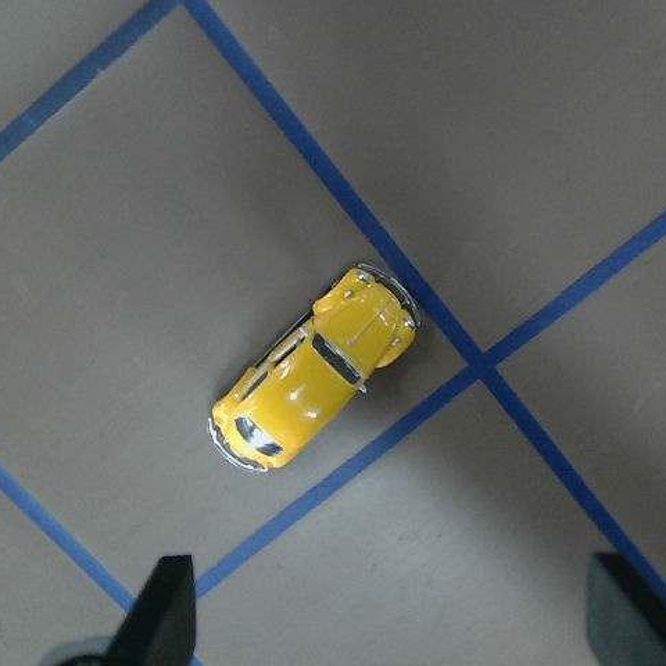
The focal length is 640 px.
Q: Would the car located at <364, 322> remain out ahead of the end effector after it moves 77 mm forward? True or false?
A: true
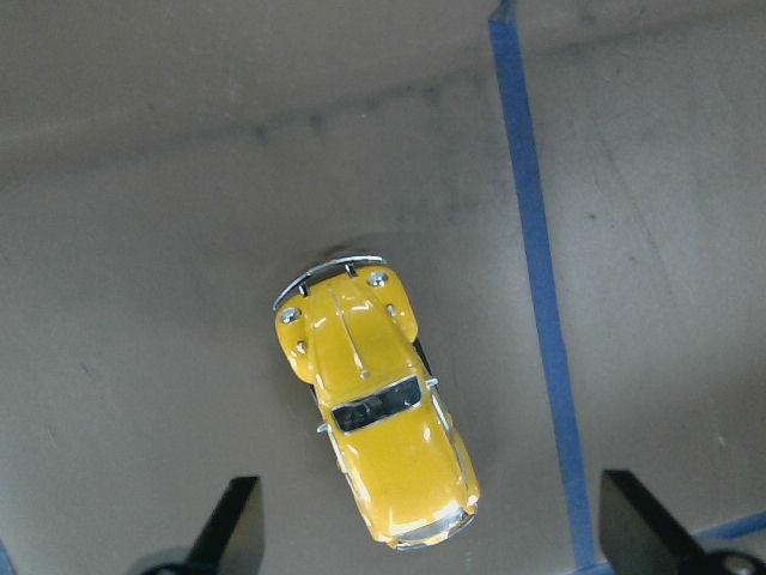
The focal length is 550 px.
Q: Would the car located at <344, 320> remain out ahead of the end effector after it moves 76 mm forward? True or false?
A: false
